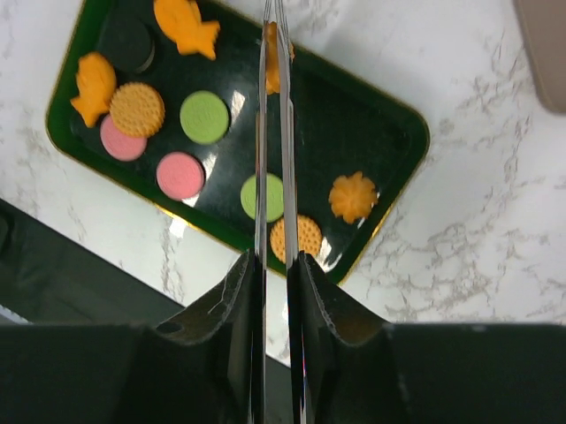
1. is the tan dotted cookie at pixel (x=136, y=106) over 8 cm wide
no
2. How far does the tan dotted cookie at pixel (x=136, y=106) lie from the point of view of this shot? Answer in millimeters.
306 mm
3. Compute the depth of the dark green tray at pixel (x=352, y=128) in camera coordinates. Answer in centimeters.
30.1 cm
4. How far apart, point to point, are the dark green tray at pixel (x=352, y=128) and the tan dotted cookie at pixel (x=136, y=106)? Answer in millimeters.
192 mm
